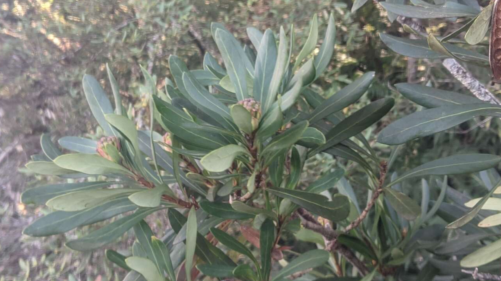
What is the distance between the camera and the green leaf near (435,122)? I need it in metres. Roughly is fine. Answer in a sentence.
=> Relative to the camera, the green leaf near (435,122) sits at a depth of 0.32 metres.
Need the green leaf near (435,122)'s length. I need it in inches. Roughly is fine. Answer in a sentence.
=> The physical length of the green leaf near (435,122) comes to roughly 3 inches.
